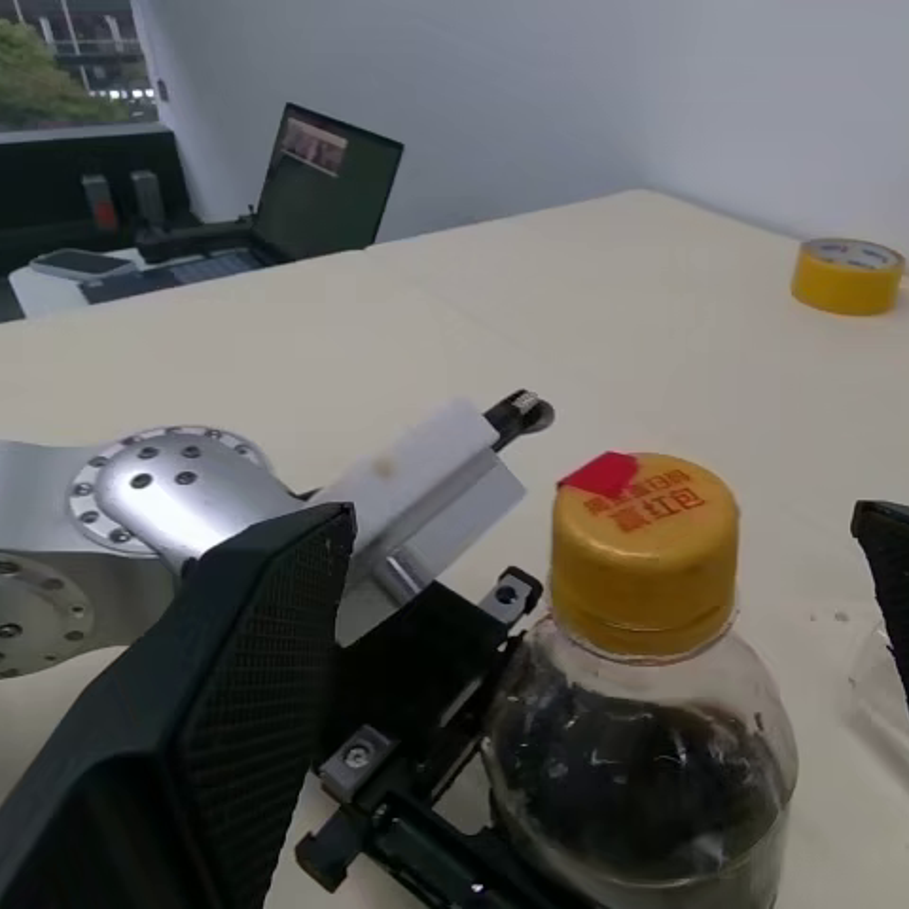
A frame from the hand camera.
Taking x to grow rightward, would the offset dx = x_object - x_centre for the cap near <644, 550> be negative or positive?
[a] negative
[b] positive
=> b
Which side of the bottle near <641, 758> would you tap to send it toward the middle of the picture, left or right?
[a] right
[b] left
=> a
